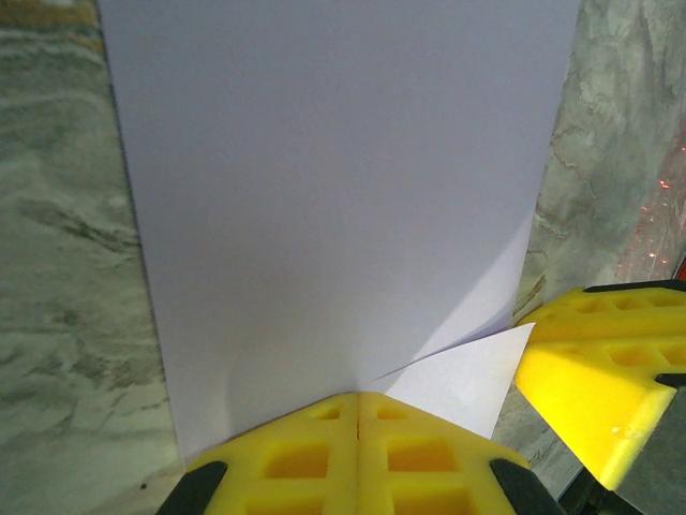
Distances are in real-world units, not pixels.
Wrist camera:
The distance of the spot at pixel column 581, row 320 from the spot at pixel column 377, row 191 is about 10.1cm.
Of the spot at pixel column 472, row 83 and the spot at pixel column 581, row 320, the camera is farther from the spot at pixel column 581, row 320.
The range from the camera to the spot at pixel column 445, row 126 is 8.5cm.
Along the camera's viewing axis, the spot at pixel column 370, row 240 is 8.0cm out.
